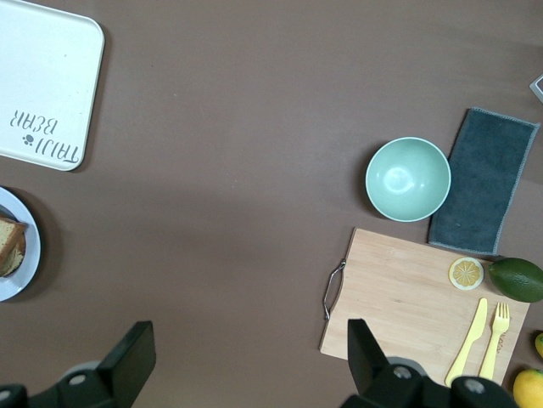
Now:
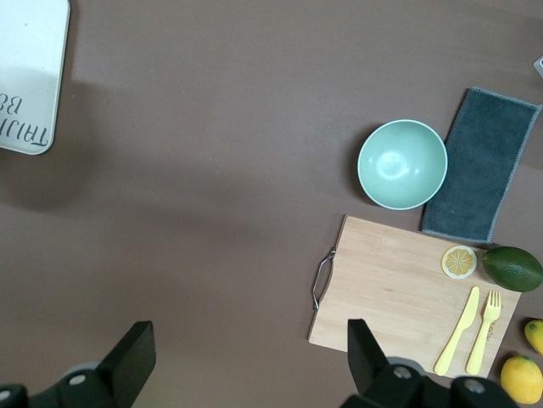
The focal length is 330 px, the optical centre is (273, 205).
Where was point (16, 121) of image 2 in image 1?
[51, 141]
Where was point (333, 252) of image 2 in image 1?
[343, 264]
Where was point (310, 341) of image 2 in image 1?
[322, 351]
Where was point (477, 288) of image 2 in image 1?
[485, 299]
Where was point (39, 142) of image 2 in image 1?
[70, 159]
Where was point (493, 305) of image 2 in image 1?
[501, 317]
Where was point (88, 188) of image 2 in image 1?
[113, 201]
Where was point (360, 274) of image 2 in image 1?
[369, 285]
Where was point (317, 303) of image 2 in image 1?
[328, 314]
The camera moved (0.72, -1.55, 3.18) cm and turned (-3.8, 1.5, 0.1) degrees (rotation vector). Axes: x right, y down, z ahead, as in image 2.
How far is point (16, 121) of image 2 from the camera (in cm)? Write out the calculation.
In image 1: (51, 141)
Lens distortion: small
With the camera's turn undone = (51, 141) rotated by (3.8, -1.5, -0.1) degrees = (35, 117)
Parallax in x = 35 - 16 = 19 px
Pixels from centre = 35 - 273 = -238 px
Depth = (focal length * move right - pixels from centre * move ahead) / parallax = (330 * 0.72 - (-238) * 3.18) / 19 = (237.6 - (-756.84)) / 19 = 994.44 / 19 = 52.3 cm
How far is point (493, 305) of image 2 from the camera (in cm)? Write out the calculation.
In image 1: (501, 317)
Lens distortion: small
With the camera's turn undone = (501, 317) rotated by (3.8, -1.5, -0.1) degrees = (484, 291)
Parallax in y = 291 - 305 = -14 px
Pixels from centre = 291 - 205 = 86 px
Depth = (focal length * move down - pixels from centre * move ahead) / parallax = (330 * (-1.55) - 86 * 3.18) / (-14) = (-511.5 - 273.48) / (-14) = -784.98 / (-14) = 56.1 cm
